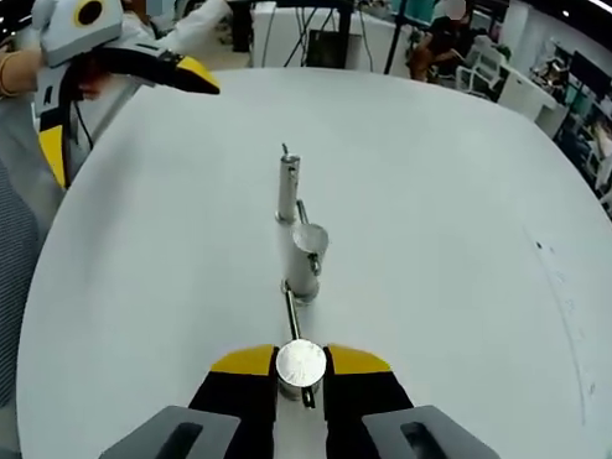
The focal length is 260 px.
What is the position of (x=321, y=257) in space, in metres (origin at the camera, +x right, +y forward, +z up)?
(0.008, 0.136, -0.015)

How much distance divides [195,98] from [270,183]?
250 millimetres

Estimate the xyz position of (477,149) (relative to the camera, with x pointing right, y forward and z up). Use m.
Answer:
(0.293, 0.360, 0.135)

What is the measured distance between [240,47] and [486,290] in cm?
366.3

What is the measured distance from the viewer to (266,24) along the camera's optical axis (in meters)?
1.413

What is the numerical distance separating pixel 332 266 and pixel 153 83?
23.5 cm

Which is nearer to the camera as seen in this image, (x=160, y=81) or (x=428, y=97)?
(x=160, y=81)

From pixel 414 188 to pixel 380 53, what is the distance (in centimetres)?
190.0

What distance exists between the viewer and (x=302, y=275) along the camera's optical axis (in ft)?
0.506

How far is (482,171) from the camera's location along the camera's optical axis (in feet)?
1.044

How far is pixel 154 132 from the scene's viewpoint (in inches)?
11.64

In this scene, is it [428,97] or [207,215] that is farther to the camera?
[428,97]

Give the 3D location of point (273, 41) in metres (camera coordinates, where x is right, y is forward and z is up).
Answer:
(-0.211, 1.532, 1.364)

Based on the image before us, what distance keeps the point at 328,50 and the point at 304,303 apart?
7.246 ft

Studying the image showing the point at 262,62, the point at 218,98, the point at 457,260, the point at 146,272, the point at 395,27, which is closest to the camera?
the point at 146,272

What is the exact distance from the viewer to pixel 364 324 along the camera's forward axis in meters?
0.175

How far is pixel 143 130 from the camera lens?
29.9cm

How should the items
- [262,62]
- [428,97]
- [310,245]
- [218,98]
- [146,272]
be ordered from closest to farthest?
1. [310,245]
2. [146,272]
3. [218,98]
4. [428,97]
5. [262,62]

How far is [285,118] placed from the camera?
33.3 cm

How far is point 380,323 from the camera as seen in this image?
6.93 inches

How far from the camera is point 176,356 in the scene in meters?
0.145

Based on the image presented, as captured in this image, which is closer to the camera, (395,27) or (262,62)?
(395,27)

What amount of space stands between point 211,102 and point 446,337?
42.1 centimetres
